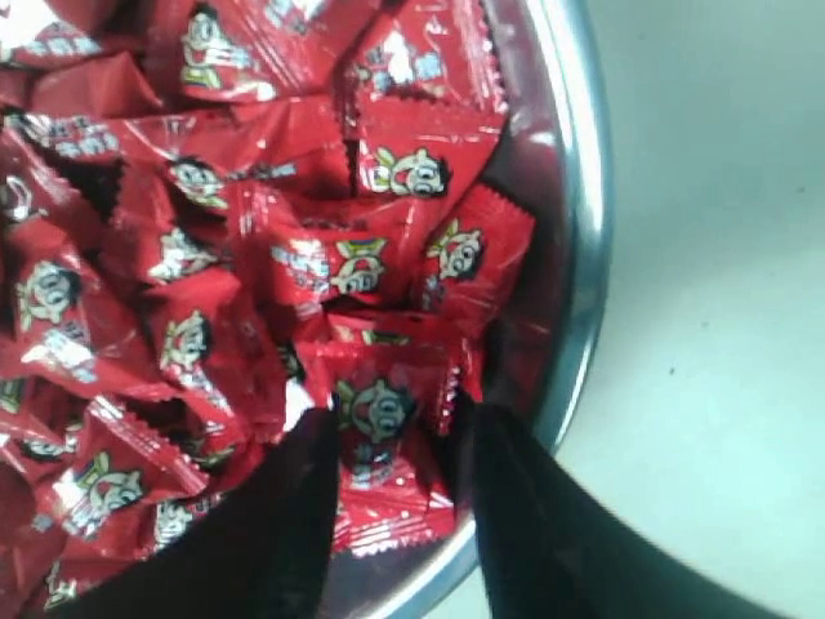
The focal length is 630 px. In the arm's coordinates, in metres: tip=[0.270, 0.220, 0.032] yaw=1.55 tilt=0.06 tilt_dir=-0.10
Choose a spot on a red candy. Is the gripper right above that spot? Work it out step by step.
Red candy: at (477, 250)
Where the gripper would land: (407, 420)
Offset right in the picture: about 0.014 m
Offset up in the picture: about 0.030 m
Picture right, in the arm's axes = (cos(yaw), sin(yaw)) = (cos(1.55), sin(1.55)) = (0.021, 1.000)
Picture up, in the arm's axes = (-sin(yaw), cos(yaw)) = (-1.000, 0.021)
Move = offset right * picture right + offset up * picture up = 0.014 * (0.021, 1.000) + 0.030 * (-1.000, 0.021) = (-0.030, 0.015) m
Target = tip + move = (0.270, 0.220) + (-0.030, 0.015) = (0.240, 0.235) m
Distance to move = sqrt((-0.030)^2 + 0.015^2) = 0.034 m
Lined up (within 0.02 m)? 0.034 >= 0.02, so no
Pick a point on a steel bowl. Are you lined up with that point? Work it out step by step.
Steel bowl: at (551, 160)
Where the gripper would land: (407, 420)
Offset right in the picture: about 0.025 m
Offset up in the picture: about 0.052 m
Picture right, in the arm's axes = (cos(yaw), sin(yaw)) = (cos(1.55), sin(1.55)) = (0.021, 1.000)
Picture up, in the arm's axes = (-sin(yaw), cos(yaw)) = (-1.000, 0.021)
Move = offset right * picture right + offset up * picture up = 0.025 * (0.021, 1.000) + 0.052 * (-1.000, 0.021) = (-0.051, 0.026) m
Target = tip + move = (0.270, 0.220) + (-0.051, 0.026) = (0.219, 0.246) m
Distance to move = sqrt((-0.051)^2 + 0.026^2) = 0.057 m
Lined up (within 0.02 m)? 0.057 >= 0.02, so no
